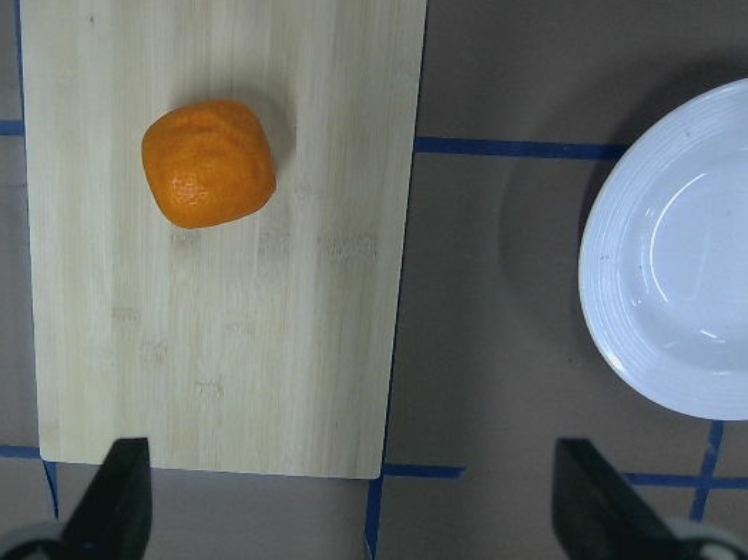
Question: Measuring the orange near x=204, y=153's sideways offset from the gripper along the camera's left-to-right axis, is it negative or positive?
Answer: Negative.

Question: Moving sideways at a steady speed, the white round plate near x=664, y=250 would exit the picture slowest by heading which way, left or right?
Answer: Left.

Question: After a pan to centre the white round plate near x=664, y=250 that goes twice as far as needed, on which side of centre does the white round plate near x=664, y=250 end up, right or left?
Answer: Left.

